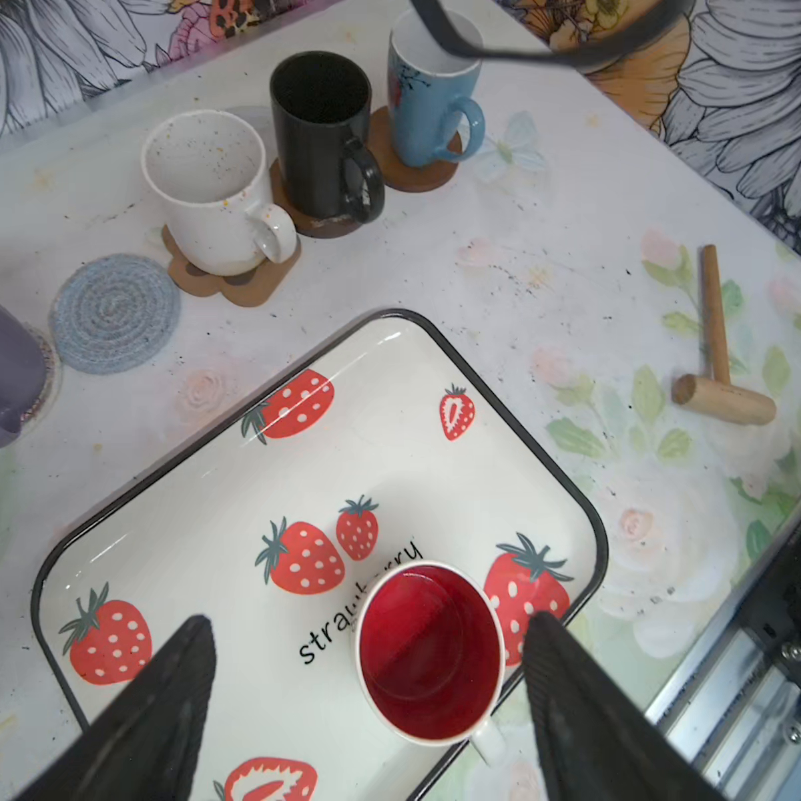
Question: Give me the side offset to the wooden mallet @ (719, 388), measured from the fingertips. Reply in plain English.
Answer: The horizontal offset in the image from the tool tip to the wooden mallet @ (719, 388) is 30.2 cm right.

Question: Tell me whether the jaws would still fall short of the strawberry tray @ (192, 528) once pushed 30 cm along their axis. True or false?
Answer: False.

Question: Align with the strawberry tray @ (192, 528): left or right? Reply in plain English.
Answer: To grasp the strawberry tray @ (192, 528), the jaws have to slide left.

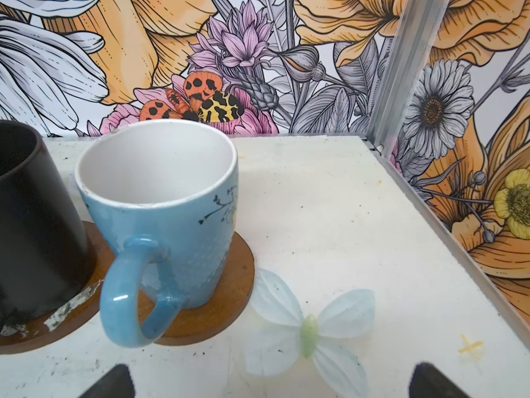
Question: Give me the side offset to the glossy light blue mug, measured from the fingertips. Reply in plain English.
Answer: The horizontal offset in the image from the tool tip to the glossy light blue mug is 4.8 cm left.

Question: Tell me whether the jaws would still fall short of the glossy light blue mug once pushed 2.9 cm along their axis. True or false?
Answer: True.

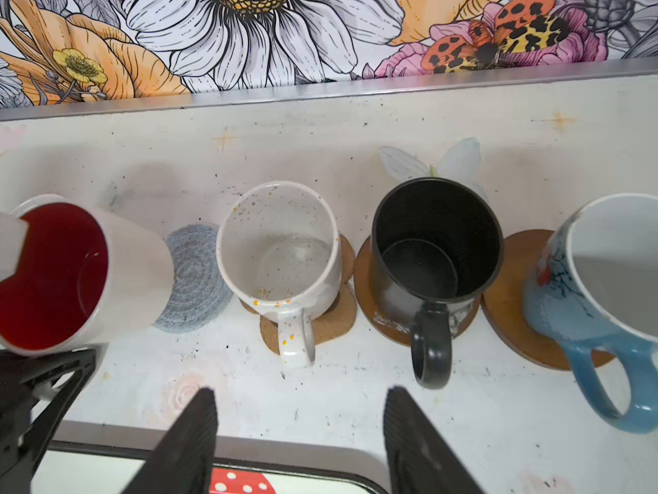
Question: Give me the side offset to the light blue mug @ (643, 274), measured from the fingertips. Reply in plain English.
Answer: The horizontal offset in the image from the tool tip to the light blue mug @ (643, 274) is 22.9 cm right.

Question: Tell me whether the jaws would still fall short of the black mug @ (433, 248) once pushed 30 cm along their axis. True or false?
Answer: False.

